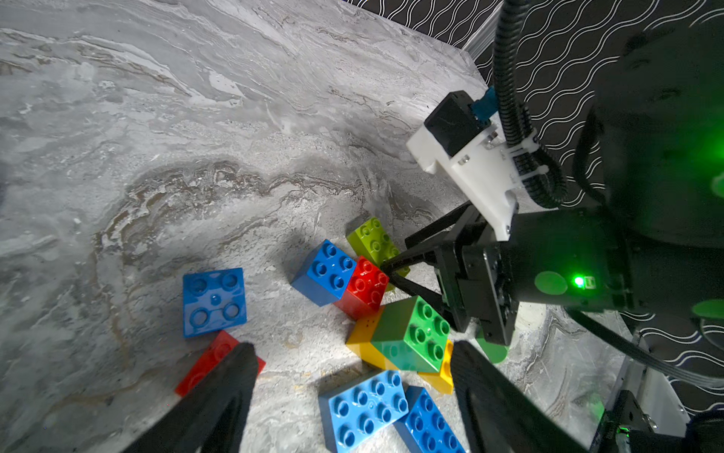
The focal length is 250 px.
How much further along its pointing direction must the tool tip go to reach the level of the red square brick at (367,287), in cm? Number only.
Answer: 9.2
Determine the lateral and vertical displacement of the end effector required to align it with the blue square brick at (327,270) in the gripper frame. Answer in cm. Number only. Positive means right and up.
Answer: [-2.1, -2.9]
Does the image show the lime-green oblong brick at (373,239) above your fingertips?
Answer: Yes
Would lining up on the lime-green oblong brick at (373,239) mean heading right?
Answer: Yes
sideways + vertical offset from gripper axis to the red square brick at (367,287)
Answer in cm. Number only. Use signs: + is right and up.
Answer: [0.8, -5.0]
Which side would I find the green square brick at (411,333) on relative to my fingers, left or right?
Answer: right
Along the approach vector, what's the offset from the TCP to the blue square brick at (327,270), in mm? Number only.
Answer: 85
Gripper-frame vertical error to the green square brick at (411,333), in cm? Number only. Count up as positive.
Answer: -4.6
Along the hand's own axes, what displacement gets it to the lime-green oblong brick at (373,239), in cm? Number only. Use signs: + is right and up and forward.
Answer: [1.7, -4.3, 14.8]
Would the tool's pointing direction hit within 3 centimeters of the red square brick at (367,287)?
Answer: No
